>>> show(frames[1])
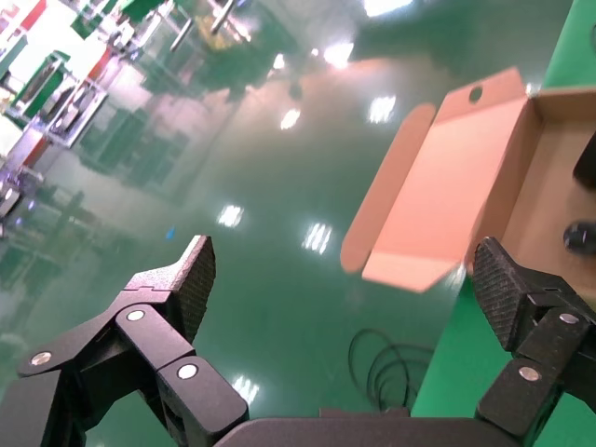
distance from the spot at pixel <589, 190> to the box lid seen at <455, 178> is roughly fourteen centimetres
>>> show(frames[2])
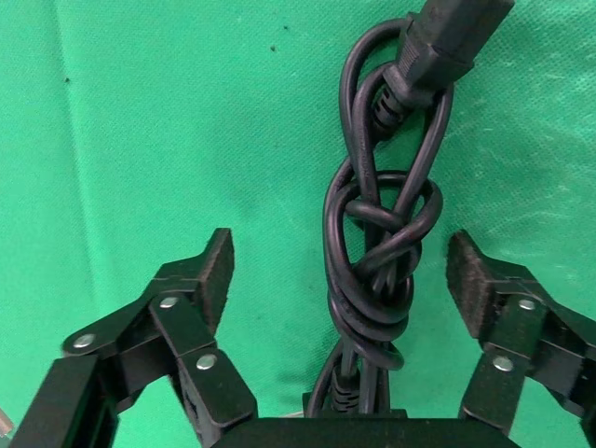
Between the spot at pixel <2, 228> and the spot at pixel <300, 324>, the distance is sixteen centimetres.
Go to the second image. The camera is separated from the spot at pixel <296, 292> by nineteen centimetres.
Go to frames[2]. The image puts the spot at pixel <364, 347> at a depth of fifteen centimetres.
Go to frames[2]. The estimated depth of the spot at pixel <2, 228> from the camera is twenty-one centimetres.
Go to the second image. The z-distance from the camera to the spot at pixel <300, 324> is nineteen centimetres.
